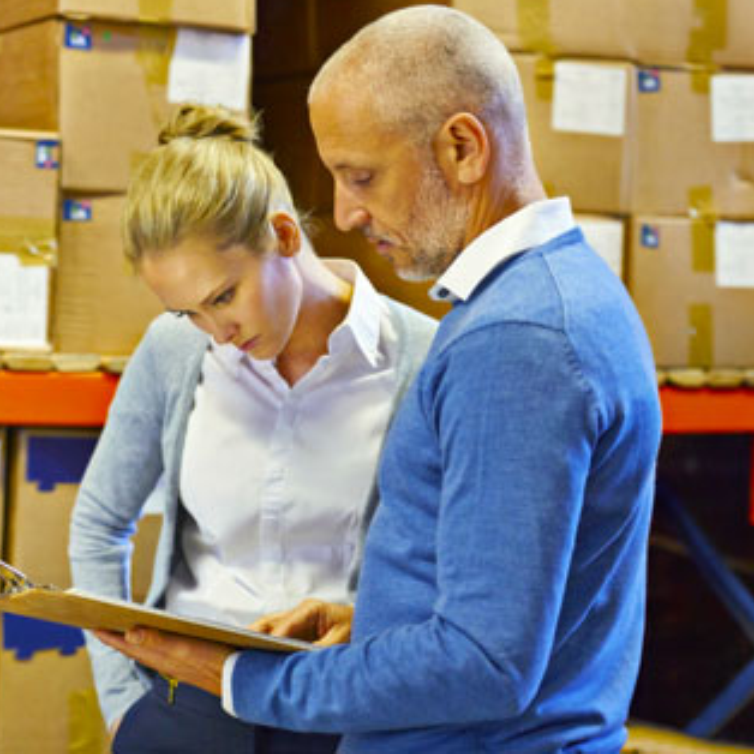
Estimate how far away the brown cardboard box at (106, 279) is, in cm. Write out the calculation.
Endpoints: (105, 195), (105, 356)
True size ≈ 33.5 cm
Size in the image = 356 - 195 = 161 px
Focal length ≈ 1370 px
Distance from the camera = focal length × true size / size in the image = 1370 × 33.5 / 161 = 285.1 cm
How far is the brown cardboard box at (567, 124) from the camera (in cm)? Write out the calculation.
Endpoints: (580, 59), (580, 212)
True size ≈ 34.3 cm
Size in the image = 212 - 59 = 153 px
Distance from the camera = focal length × true size / size in the image = 1370 × 34.3 / 153 = 307.1 cm
